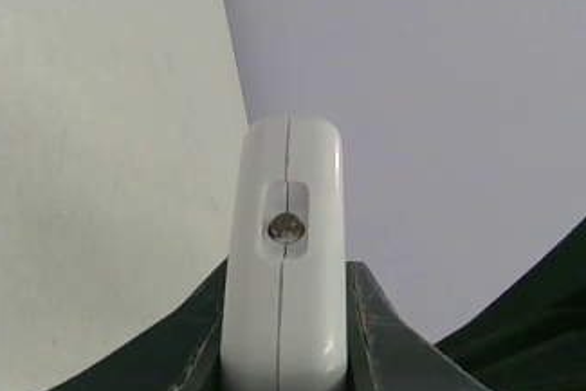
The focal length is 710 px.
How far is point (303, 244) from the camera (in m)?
0.100
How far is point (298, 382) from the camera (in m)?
0.089
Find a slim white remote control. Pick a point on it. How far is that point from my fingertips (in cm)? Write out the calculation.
Where the fingertips would meet: at (298, 271), depth ≈ 14.9 cm
Slim white remote control: at (285, 290), depth ≈ 9.5 cm
Ahead = object depth - fingertip depth = 9.5 - 14.9 = -5.4 cm
Right of the fingertips ≈ 0.0 cm
Down from the fingertips ≈ -0.4 cm
Total distance = √(ahead² + right² + down²) = √((-5.4)² + 0.0² + (-0.4)²) = 5.4 cm
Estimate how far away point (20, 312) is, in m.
0.362
